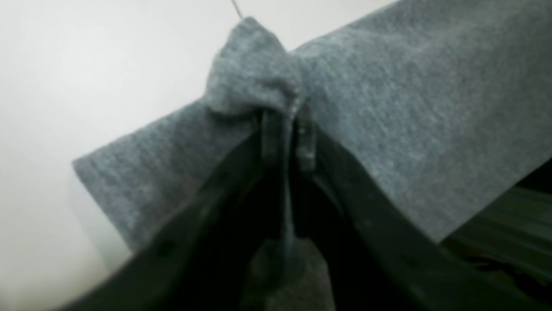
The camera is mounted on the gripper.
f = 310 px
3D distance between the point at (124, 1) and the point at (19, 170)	7 cm
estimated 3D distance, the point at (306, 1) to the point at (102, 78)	9 cm
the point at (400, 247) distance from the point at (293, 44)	10 cm
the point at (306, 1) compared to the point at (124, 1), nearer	The point at (124, 1)
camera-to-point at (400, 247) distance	6 cm
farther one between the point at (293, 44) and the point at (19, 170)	The point at (293, 44)
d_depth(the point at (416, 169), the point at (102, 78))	3 cm
